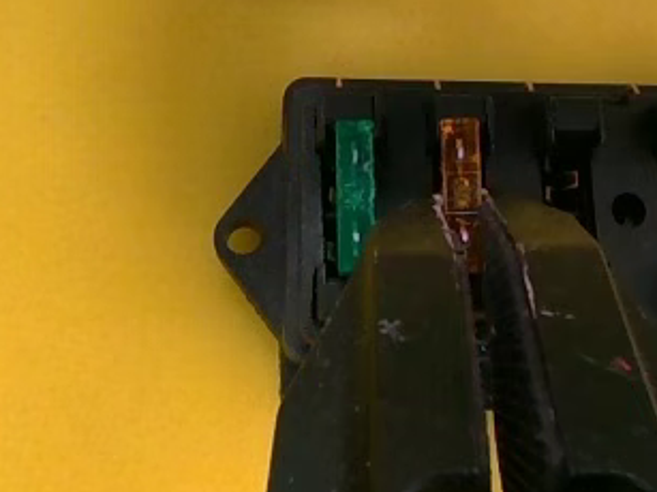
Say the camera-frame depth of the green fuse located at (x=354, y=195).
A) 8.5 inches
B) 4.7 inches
B
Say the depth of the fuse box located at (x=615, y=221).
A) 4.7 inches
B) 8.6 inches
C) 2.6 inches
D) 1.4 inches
A
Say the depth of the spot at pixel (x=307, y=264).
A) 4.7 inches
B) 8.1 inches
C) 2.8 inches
A
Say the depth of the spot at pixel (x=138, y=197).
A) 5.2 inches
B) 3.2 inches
A
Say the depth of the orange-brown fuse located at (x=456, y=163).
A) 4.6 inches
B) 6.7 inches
A
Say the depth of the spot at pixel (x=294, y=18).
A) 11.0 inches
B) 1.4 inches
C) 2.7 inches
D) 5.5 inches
D
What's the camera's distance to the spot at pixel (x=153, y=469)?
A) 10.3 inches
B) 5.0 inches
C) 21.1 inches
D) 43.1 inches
B
